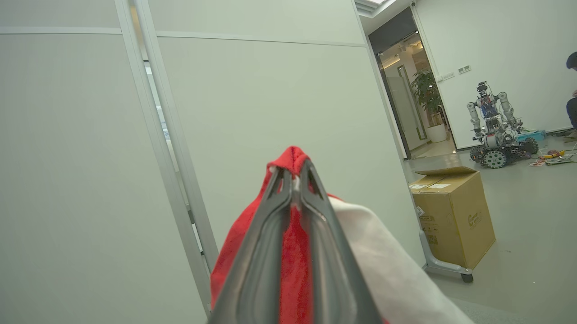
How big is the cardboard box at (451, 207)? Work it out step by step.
Actual size ≈ 44.9 cm
Opposite edges: (442, 169), (466, 267)
Size in the image = √((466 − 442)² + (267 − 169)²) = 101 px
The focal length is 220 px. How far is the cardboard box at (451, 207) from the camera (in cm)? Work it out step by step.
Distance from the camera = focal length × actual size ÷ size in the image = 220 × 44.9 ÷ 101 = 97.8 cm
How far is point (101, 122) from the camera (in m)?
0.423
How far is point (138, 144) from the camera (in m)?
0.463
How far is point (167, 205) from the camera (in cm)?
48.5
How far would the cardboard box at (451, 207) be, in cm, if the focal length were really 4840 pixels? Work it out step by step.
Distance from the camera = focal length × actual size ÷ size in the image = 4840 × 44.9 ÷ 101 = 2151.6 cm
